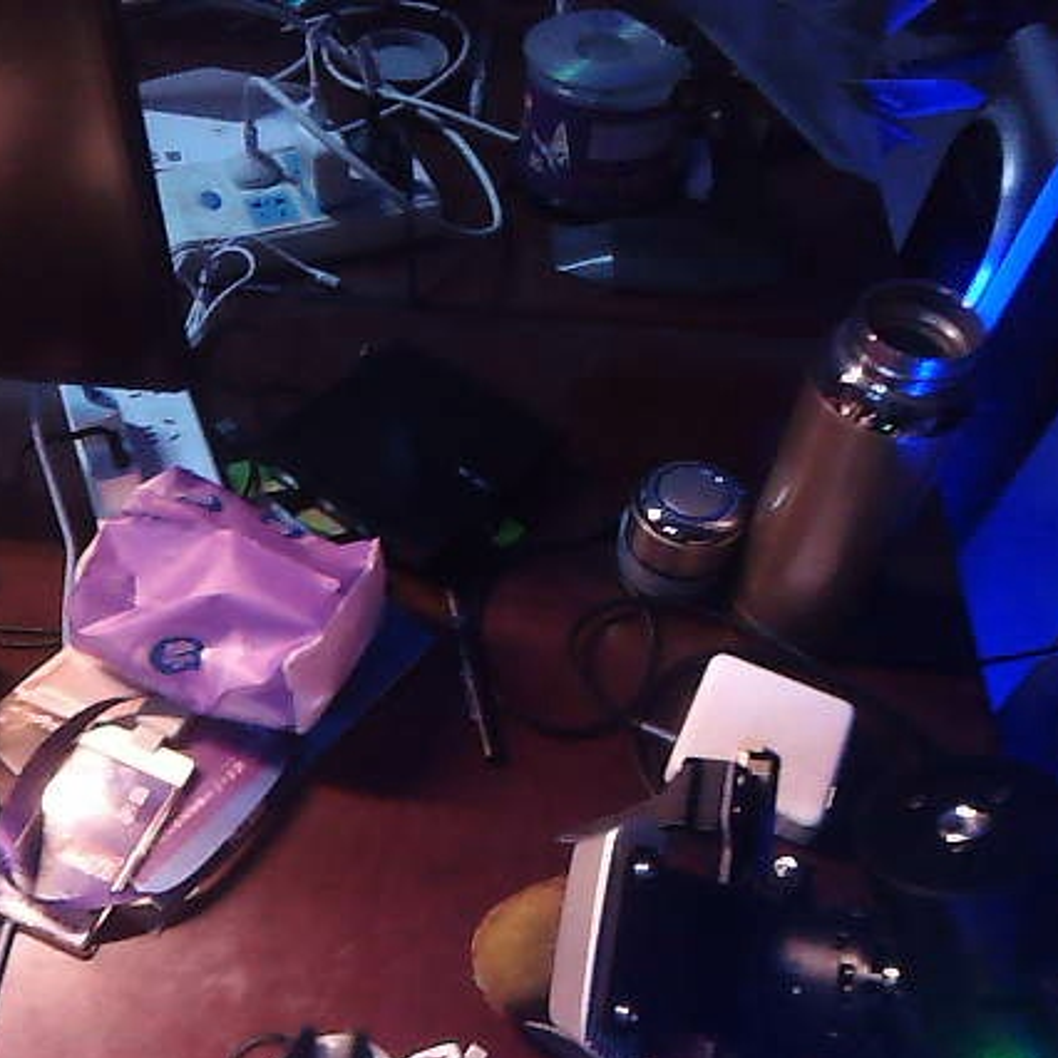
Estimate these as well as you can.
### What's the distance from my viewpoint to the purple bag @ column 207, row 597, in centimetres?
54.7 cm

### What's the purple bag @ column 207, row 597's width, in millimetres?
145 mm

